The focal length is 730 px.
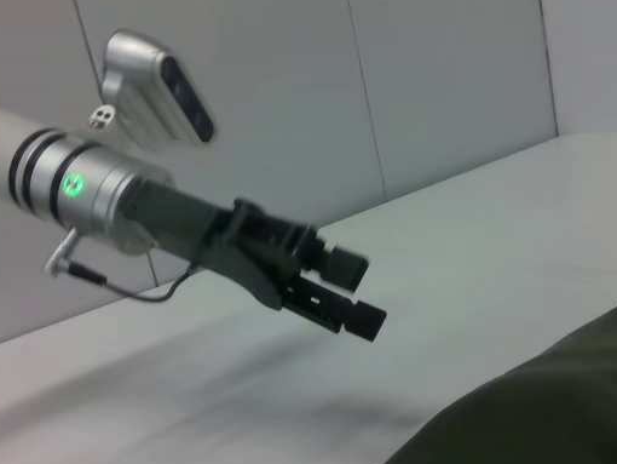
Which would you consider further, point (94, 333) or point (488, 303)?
point (94, 333)

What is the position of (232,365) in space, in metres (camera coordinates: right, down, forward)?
(-0.062, 0.108, 0.596)

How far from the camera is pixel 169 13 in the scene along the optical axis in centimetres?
89.8

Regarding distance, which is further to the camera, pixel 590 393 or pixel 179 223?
pixel 179 223

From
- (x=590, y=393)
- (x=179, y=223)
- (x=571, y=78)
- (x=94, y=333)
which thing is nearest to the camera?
(x=590, y=393)

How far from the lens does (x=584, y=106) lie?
1.238m

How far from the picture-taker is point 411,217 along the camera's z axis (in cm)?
97.2

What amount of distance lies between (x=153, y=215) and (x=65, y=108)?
0.439m

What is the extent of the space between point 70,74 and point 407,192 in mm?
533

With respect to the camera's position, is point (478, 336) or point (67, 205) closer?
point (67, 205)

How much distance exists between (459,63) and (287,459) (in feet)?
2.896

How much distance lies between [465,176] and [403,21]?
262mm

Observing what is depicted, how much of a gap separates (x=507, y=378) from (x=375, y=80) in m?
0.808

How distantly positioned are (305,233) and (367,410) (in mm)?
121

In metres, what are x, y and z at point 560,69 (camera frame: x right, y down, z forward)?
(0.428, -0.275, 1.252)

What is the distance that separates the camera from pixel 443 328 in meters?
0.568

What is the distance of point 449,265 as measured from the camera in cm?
72.7

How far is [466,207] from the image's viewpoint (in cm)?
95.6

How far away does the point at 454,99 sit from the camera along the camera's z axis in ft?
3.858

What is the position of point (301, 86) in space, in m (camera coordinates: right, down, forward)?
(-0.009, -0.200, 1.013)

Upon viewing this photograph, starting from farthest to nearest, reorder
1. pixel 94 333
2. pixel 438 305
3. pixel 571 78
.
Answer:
pixel 571 78
pixel 94 333
pixel 438 305

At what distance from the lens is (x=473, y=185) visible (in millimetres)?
1087

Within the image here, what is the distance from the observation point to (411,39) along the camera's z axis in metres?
1.117
